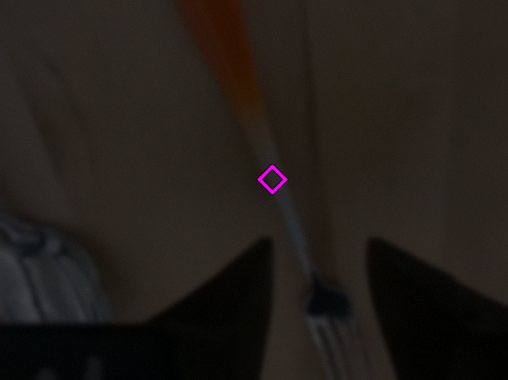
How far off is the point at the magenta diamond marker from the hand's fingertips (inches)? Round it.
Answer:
1
